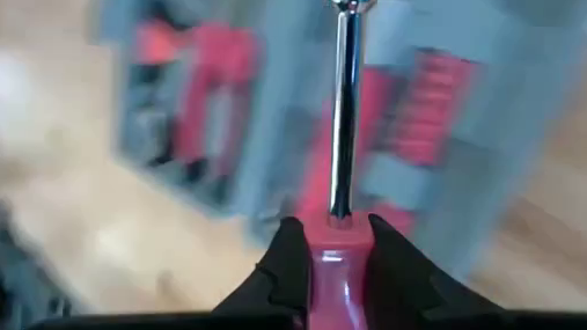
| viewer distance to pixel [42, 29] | 37.0 centimeters. |
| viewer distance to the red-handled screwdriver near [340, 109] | 9.0 centimeters. |
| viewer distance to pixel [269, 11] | 20.5 centimeters. |
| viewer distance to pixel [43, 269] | 48.0 centimeters. |
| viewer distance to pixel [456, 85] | 16.2 centimeters. |
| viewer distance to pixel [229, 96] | 23.6 centimeters. |
